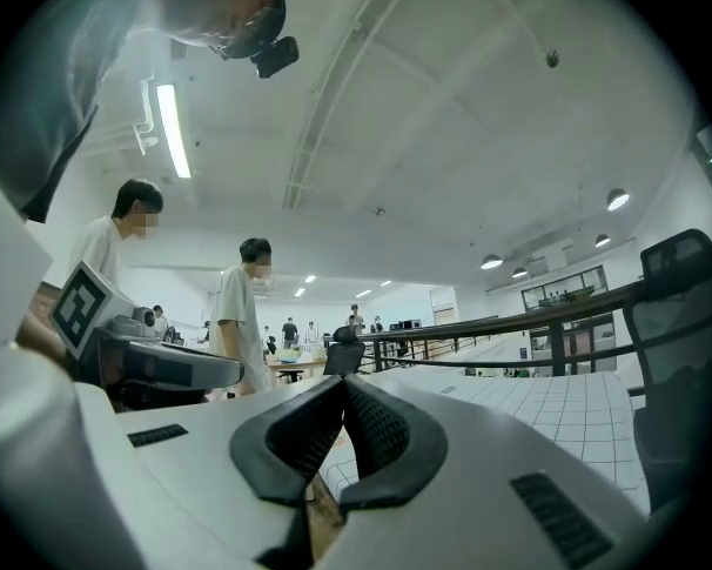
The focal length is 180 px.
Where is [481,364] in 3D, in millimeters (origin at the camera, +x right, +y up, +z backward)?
(707, -445, -837)

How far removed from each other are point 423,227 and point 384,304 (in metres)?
2.663

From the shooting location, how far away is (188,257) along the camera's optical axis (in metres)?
2.281

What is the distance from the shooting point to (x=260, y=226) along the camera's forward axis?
289.7 cm

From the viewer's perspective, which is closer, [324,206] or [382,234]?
[324,206]

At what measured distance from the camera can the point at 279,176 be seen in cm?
240.3

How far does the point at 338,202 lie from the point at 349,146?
1232 millimetres

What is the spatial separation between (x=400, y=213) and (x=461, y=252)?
267.8 centimetres

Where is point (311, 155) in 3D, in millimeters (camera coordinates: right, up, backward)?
(-599, 1816, -2119)

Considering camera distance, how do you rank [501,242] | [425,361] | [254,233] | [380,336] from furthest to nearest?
[501,242]
[254,233]
[380,336]
[425,361]

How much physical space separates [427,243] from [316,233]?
2.889 m

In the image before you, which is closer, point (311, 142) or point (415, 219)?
point (311, 142)

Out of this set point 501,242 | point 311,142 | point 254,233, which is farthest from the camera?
point 501,242

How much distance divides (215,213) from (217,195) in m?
0.323

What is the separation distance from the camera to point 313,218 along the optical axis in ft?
10.876

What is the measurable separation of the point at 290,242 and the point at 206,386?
331.6 cm

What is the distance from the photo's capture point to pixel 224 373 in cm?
12.2

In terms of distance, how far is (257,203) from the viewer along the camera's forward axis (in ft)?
9.415

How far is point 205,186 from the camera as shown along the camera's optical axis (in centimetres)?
218.0

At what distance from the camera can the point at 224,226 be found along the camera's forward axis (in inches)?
103.17

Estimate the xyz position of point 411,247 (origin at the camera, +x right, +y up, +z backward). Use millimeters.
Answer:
(1386, 932, -4263)

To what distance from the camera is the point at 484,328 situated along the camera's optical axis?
2.685ft

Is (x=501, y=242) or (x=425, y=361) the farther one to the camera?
(x=501, y=242)
